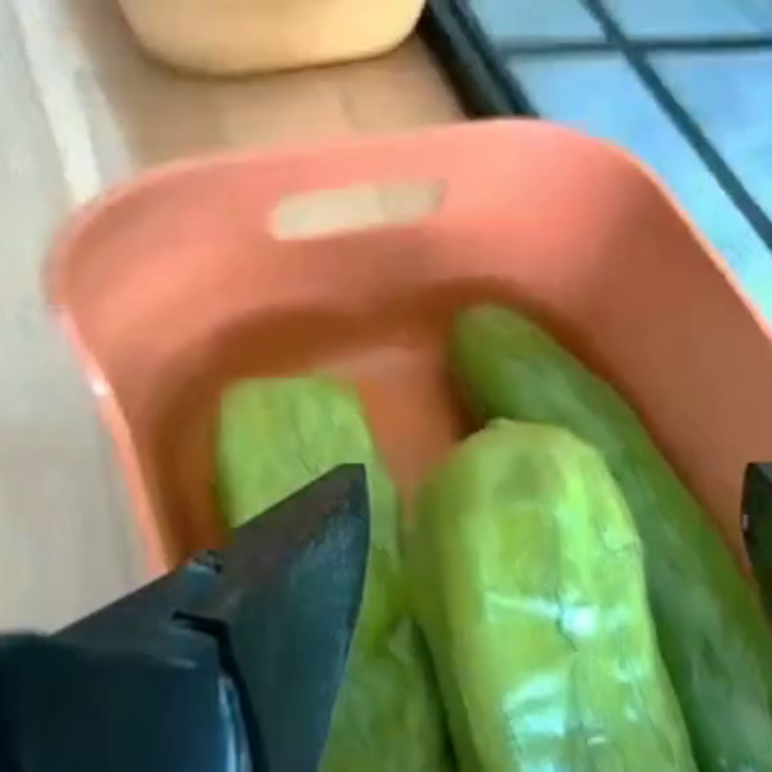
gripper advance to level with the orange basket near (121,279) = 5 centimeters
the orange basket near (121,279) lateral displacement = left by 9 centimeters
